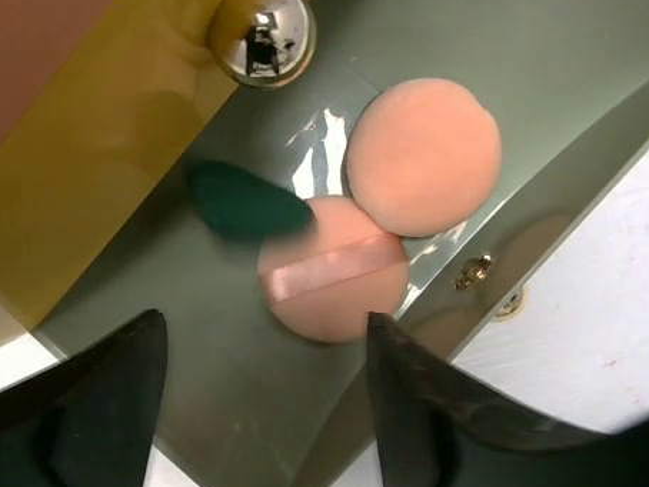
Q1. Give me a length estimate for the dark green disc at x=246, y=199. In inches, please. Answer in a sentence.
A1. Physically, the dark green disc at x=246, y=199 is about 2.0 inches in length.

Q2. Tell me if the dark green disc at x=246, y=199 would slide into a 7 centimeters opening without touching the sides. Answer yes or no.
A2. Yes.

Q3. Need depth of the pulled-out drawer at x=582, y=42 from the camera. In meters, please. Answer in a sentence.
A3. The camera sees the pulled-out drawer at x=582, y=42 at a depth of 0.193 meters.

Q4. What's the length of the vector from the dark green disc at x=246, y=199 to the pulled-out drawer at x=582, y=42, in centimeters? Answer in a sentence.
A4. The 3D distance between the dark green disc at x=246, y=199 and the pulled-out drawer at x=582, y=42 comes to 13.2 centimeters.

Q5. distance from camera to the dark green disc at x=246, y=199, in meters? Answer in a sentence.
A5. The estimated depth of the dark green disc at x=246, y=199 from the camera is 0.219 meters.

